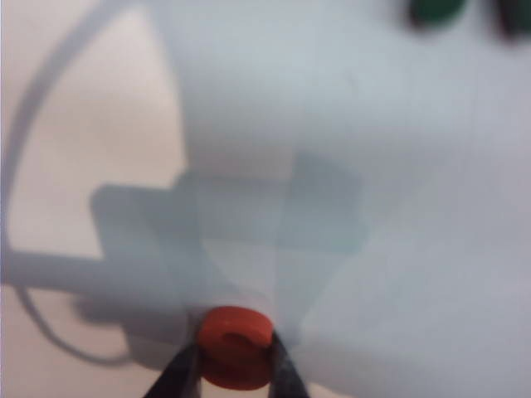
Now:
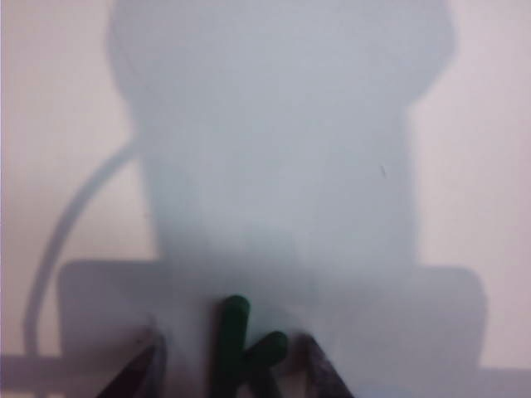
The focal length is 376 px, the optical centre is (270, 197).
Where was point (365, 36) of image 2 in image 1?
out of view
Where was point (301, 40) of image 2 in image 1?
out of view
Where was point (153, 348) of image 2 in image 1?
on the gripper
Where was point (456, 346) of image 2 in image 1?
out of view
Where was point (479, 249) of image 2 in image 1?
out of view
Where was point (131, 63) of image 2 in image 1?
out of view
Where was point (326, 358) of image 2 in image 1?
on the gripper
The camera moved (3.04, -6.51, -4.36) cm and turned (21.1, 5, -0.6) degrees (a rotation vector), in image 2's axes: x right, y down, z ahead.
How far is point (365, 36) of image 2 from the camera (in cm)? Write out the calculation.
In image 1: out of view, so can't triangulate
Estimated depth ≈ 8.7 cm
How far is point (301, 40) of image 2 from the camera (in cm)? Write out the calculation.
In image 1: out of view, so can't triangulate
Estimated depth ≈ 8.8 cm
